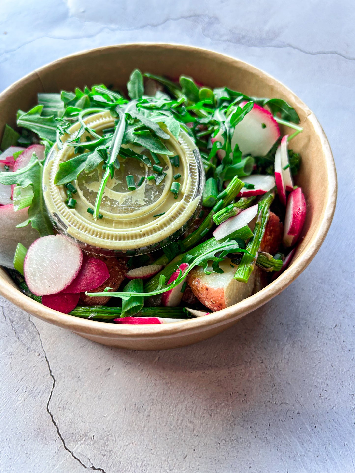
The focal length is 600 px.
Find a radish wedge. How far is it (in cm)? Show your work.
Pixel: (146, 320)
Edges: (113, 320), (185, 319)
Span in the image = √((185 - 113)² + (320 - 319)²) = 72 px
Real span ≈ 3.2 cm
Distance = focal length · real span / span in the image = 600 · 3.2 / 72 = 26.7 cm
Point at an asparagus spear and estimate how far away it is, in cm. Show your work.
Pixel: (255, 239)
Edges: (241, 282), (272, 189)
Span in the image = √((272 - 241)² + (282 - 189)²) = 98 px
Real span ≈ 4.5 cm
Distance = focal length · real span / span in the image = 600 · 4.5 / 98 = 27.6 cm
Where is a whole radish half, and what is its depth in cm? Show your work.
Pixel: (51, 265)
Edges: (31, 291), (69, 241)
Span in the image = √((69 - 31)² + (291 - 241)²) = 63 px
Real span ≈ 2.8 cm
Distance = focal length · real span / span in the image = 600 · 2.8 / 63 = 26.7 cm
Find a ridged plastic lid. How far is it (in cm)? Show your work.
Pixel: (122, 202)
Edges: (46, 204), (202, 189)
Span in the image = √((202 - 46)² + (204 - 189)²) = 157 px
Real span ≈ 7.2 cm
Distance = focal length · real span / span in the image = 600 · 7.2 / 157 = 27.5 cm
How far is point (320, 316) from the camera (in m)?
0.321
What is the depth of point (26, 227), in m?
0.291
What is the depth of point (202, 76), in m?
0.352
